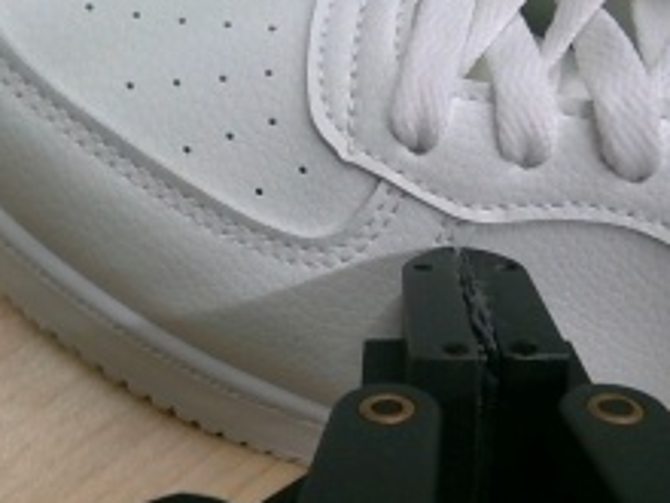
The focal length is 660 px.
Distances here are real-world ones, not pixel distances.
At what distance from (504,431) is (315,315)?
40 millimetres

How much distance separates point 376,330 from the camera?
0.11m

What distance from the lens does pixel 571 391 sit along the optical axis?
73mm

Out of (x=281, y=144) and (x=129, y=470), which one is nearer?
(x=281, y=144)

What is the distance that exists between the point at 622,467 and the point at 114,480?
10.2cm

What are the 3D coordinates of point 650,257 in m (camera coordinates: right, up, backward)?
(0.049, -0.001, -0.098)

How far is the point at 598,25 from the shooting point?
0.344 feet

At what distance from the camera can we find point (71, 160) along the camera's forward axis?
0.352 feet

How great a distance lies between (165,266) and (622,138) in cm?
7.3

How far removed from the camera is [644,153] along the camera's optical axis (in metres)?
0.09

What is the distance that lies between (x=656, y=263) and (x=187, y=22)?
8.8 cm

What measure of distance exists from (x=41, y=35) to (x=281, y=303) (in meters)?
0.06

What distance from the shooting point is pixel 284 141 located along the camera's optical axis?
0.11m

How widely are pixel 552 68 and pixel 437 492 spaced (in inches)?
2.81

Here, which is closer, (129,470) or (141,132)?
(141,132)

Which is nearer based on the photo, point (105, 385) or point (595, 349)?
point (595, 349)

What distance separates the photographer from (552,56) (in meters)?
0.10

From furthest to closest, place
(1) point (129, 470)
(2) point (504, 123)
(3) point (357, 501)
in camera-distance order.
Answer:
1. (1) point (129, 470)
2. (2) point (504, 123)
3. (3) point (357, 501)

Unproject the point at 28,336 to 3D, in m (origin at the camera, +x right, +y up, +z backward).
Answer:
(-0.062, -0.018, -0.139)

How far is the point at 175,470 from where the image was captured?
133 millimetres

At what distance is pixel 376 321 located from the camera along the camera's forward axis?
0.359 feet

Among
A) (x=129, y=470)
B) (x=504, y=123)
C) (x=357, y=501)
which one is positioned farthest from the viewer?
(x=129, y=470)

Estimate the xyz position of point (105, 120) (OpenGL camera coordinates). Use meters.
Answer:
(-0.035, 0.020, -0.107)
